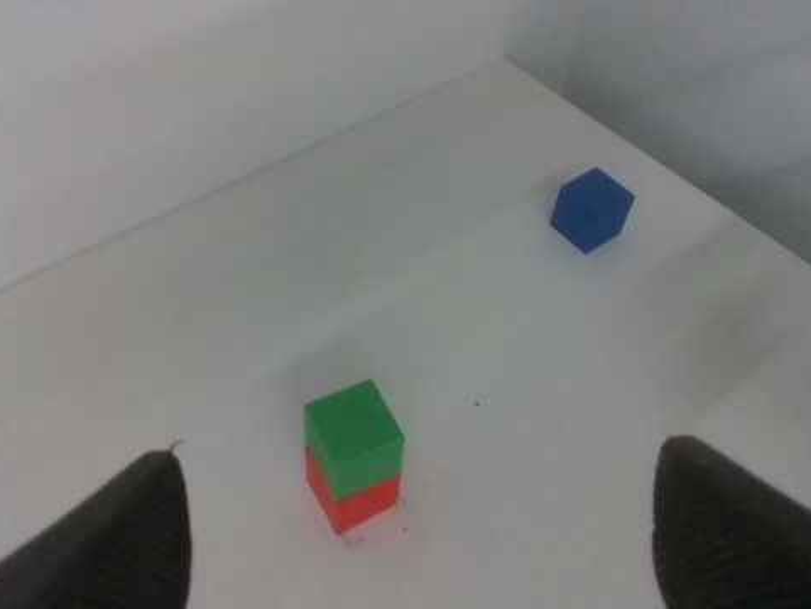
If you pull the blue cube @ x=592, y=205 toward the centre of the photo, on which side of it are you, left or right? left
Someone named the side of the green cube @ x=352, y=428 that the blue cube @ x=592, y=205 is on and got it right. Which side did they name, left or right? right
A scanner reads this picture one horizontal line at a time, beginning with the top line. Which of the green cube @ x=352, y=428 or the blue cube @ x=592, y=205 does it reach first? the blue cube
